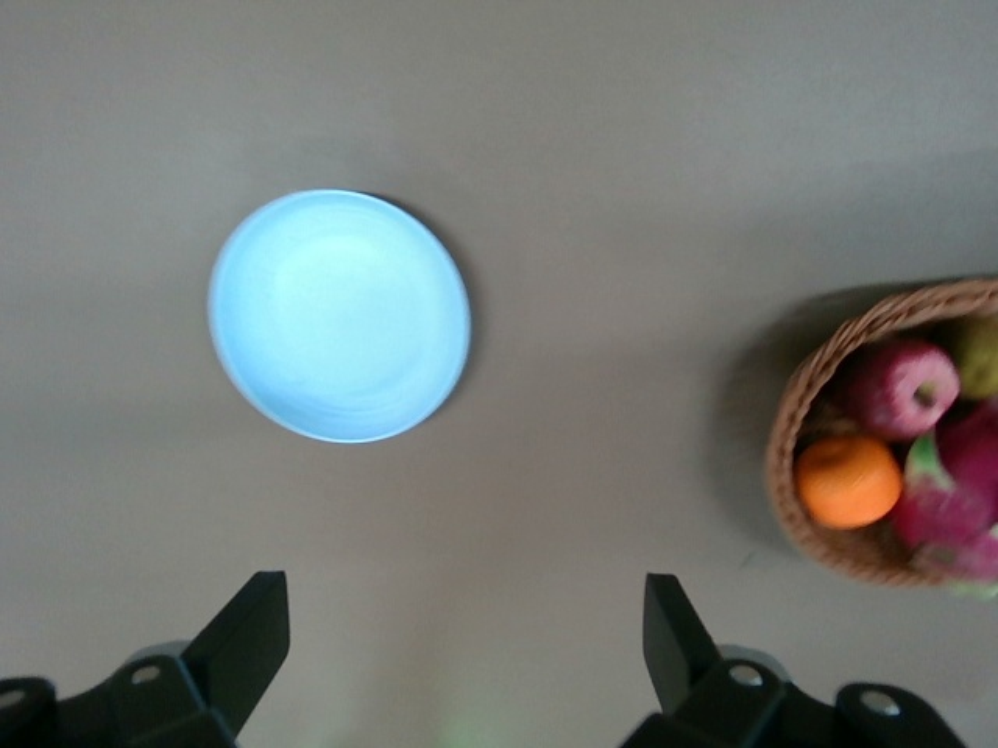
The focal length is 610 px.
To bring the blue plate at [342, 315] to the apple, should the robot move it toward the left or the right side of the image?
A. left
B. right
Answer: B
Hey, if I nudge the gripper 800 millimetres forward, are the fingertips going to end up short of the blue plate at [342, 315]?
A. No
B. Yes
Answer: A
